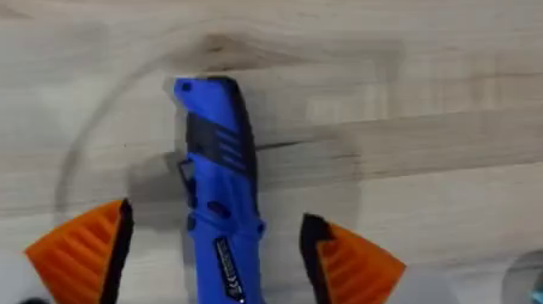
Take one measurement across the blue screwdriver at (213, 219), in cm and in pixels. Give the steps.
Actual size ≈ 4.9 cm
Endpoints: (187, 222), (259, 214)
Size in pixels = √((259 - 187)² + (222 - 214)²) = 72 px
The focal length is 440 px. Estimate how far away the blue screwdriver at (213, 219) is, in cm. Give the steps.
Distance = focal length · actual size / size in pixels = 440 · 4.9 / 72 = 29.9 cm
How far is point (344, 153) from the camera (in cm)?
33.5
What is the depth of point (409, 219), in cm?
35.0
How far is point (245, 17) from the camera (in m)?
0.311
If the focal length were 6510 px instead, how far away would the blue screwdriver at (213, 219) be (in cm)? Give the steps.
Distance = focal length · actual size / size in pixels = 6510 · 4.9 / 72 = 443.0 cm
